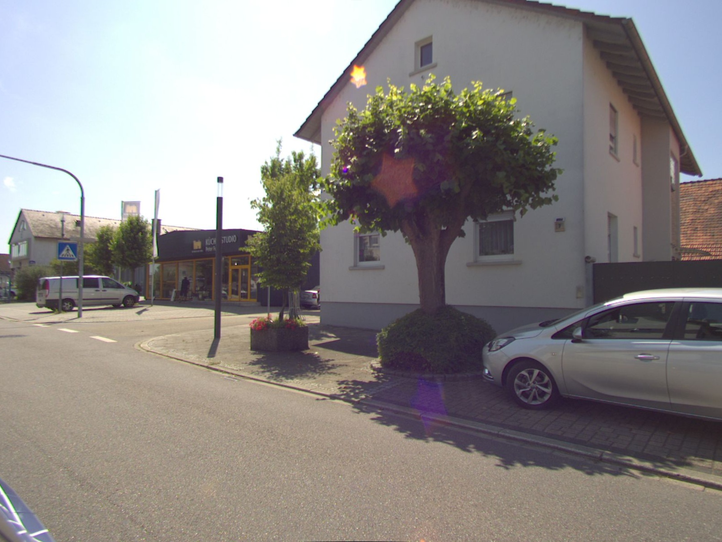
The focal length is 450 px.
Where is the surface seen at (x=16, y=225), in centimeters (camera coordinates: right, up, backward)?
(-4706, 604, -6137)

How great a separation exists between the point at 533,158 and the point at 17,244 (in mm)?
73772

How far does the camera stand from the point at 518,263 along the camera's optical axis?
416 inches

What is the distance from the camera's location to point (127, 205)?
3047 cm

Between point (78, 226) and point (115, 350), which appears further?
point (78, 226)

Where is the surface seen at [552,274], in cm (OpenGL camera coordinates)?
(428, -8, -1010)

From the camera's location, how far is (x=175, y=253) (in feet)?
99.6

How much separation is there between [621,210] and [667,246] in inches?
127

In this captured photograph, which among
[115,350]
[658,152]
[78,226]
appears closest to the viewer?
[115,350]

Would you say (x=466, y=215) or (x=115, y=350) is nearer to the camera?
(x=466, y=215)

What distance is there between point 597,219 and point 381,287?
19.3 ft

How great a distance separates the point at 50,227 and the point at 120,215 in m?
39.2

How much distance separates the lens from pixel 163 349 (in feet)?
36.2

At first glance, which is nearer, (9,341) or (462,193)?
(462,193)

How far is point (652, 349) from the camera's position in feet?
15.3

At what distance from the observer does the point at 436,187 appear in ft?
24.3

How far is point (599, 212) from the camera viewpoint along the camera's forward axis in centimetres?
1061

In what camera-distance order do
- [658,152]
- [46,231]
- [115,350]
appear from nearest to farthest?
[115,350] → [658,152] → [46,231]

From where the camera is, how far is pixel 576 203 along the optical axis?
9.73 m

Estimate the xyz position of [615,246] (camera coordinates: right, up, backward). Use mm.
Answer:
(6821, 636, -12085)

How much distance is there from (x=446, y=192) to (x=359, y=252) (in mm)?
6981

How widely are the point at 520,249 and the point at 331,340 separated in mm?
5299

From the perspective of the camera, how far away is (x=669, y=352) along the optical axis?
15.0ft
